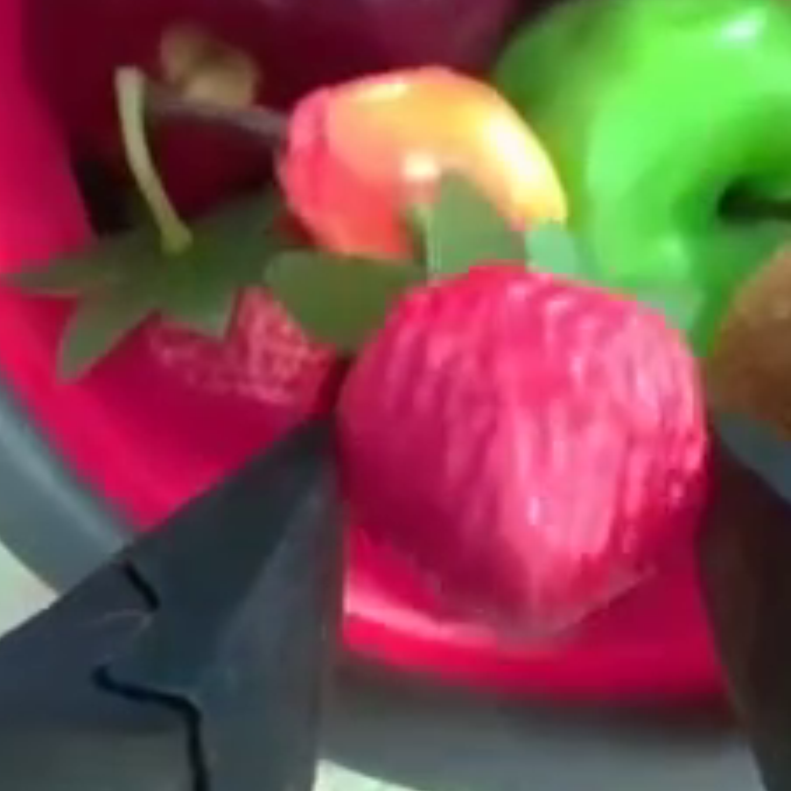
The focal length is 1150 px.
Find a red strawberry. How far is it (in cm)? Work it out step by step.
Position in the image: (523, 407)
Opposite edges: (346, 390), (698, 507)
Size in pixels = √((698 − 346)² + (507 − 390)²) = 371 px
Actual size ≈ 3.2 cm
Depth = focal length × actual size ÷ size in pixels = 1150 × 3.2 ÷ 371 = 9.9 cm
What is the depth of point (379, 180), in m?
0.119
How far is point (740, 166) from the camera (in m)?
0.152
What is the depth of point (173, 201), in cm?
14.2
